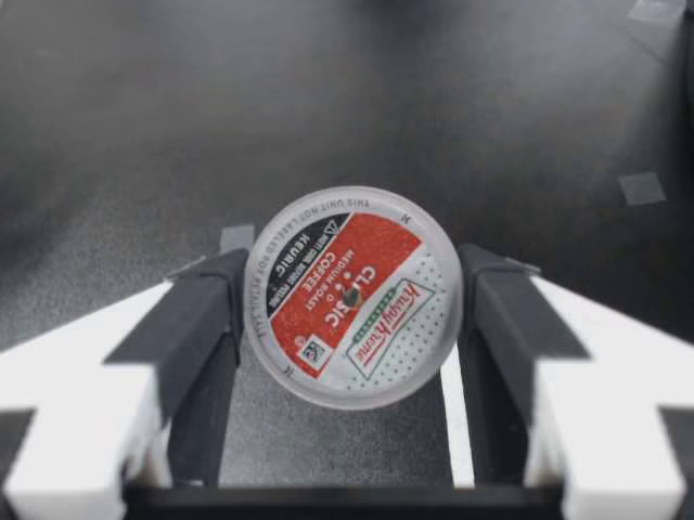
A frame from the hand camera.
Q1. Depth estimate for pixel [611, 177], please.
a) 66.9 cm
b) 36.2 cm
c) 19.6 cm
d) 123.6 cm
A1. b

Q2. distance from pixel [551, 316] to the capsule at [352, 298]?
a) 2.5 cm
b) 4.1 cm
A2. b

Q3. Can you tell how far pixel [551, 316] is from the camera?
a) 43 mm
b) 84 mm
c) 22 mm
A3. b

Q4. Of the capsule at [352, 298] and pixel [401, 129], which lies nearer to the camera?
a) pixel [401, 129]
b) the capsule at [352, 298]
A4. b

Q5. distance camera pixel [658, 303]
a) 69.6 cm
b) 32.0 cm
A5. b

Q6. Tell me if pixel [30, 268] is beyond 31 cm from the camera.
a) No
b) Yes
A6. b

